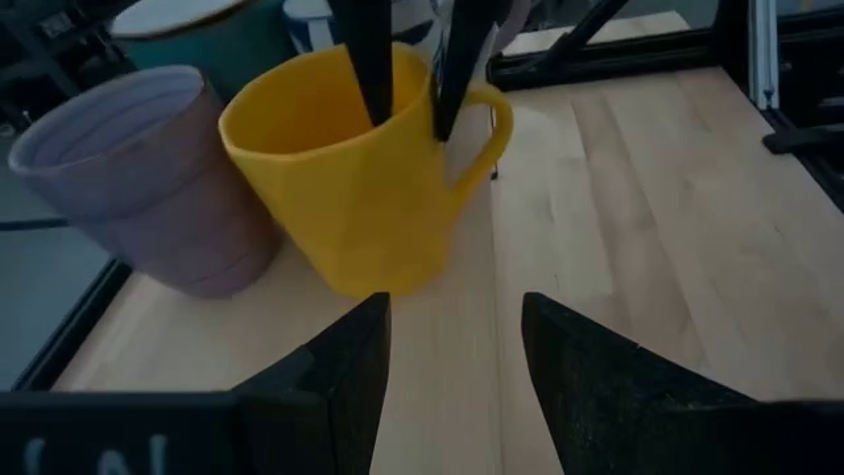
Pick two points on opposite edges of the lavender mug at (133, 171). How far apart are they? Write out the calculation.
Actual span ≈ 11.2 cm
Edge pixels: (92, 88), (196, 296)
Span in pixels = √((196 - 92)² + (296 - 88)²) = 233 px
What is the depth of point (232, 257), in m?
0.217
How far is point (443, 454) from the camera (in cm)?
15.8
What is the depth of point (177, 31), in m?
0.199
